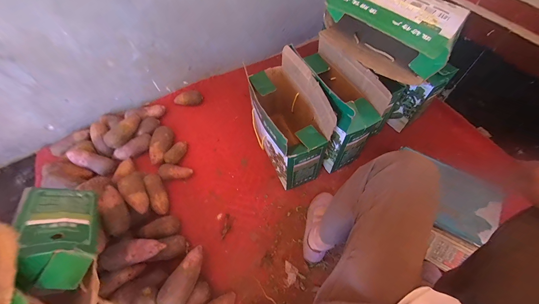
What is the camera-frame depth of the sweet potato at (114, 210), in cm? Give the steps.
Opposite edges: (107, 185), (120, 234)
Actual size across the line of sight ≈ 16.7 cm
Size in pixels = √((120 - 107)² + (234 - 185)²) = 51 px
Focal length ≈ 230 px
Depth = focal length · actual size / size in pixels = 230 · 16.7 / 51 = 75.3 cm
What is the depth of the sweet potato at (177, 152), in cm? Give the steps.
Opposite edges: (165, 162), (186, 142)
Actual size across the line of sight ≈ 12.2 cm
Size in pixels = √((186 - 165)² + (162 - 142)²) = 29 px
Depth = focal length · actual size / size in pixels = 230 · 12.2 / 29 = 96.8 cm
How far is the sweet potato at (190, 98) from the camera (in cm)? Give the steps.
Opposite edges: (174, 99), (203, 99)
Actual size across the line of sight ≈ 13.9 cm
Size in pixels = 203 - 174 = 29 px
Depth = focal length · actual size / size in pixels = 230 · 13.9 / 29 = 110.2 cm
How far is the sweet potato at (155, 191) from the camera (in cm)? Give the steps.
Opposite edges: (151, 173), (163, 215)
Actual size across the line of sight ≈ 15.9 cm
Size in pixels = √((163 - 151)² + (215 - 173)²) = 44 px
Depth = focal length · actual size / size in pixels = 230 · 15.9 / 44 = 83.1 cm
